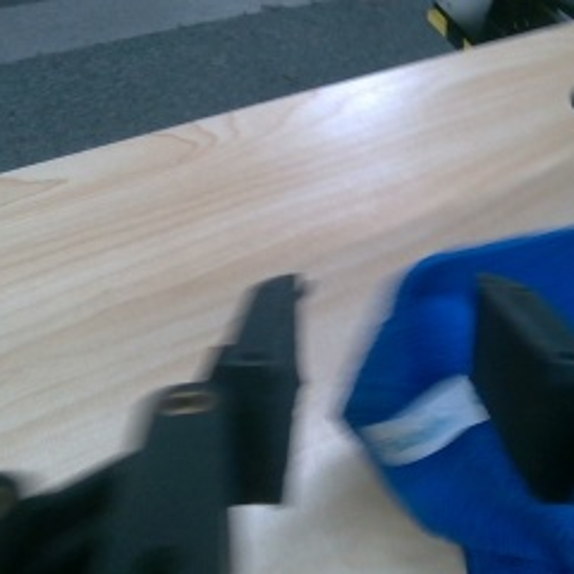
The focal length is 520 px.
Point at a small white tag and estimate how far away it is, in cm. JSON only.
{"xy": [446, 412], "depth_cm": 17.8}
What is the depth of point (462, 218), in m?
0.285
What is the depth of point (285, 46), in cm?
125.7
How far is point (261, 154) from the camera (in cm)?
29.2
